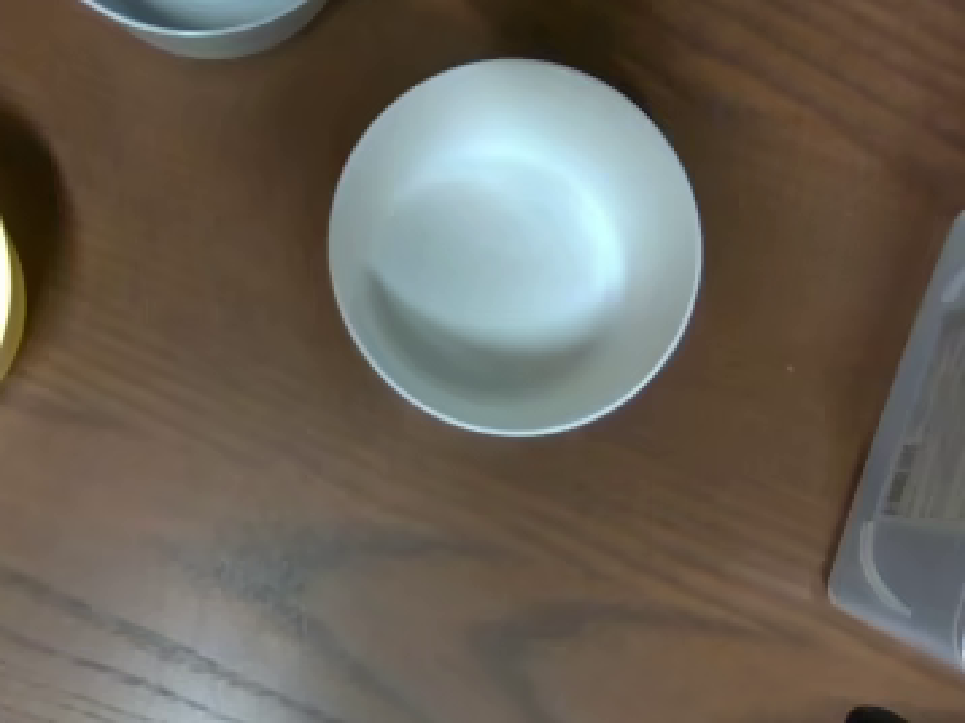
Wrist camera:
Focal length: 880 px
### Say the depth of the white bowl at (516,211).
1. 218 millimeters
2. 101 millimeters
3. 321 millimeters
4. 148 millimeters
3. 321 millimeters

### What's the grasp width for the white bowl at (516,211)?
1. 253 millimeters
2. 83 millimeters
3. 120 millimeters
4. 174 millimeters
3. 120 millimeters

